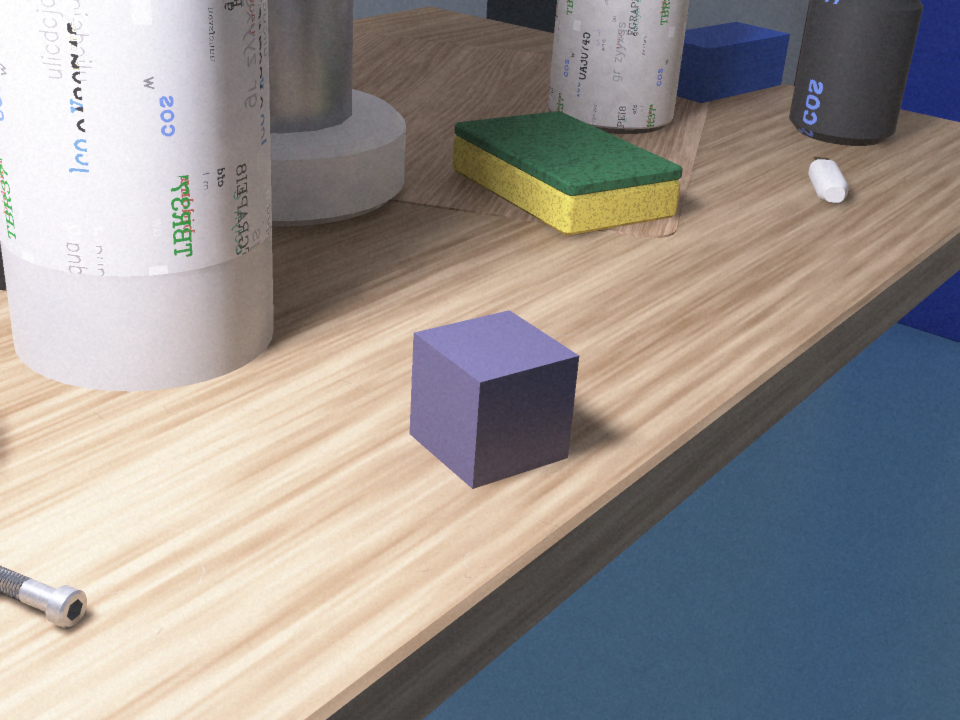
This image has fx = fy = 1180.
the block at (492, 397) z-depth = 33 centimeters
closer to camera (the plug at (828, 180) vs point (416, 647)) = Point (416, 647)
the sponge at (566, 171) depth = 52 centimeters
point (279, 279) distance from lens = 46 centimeters
estimated depth of point (409, 634) = 28 centimeters
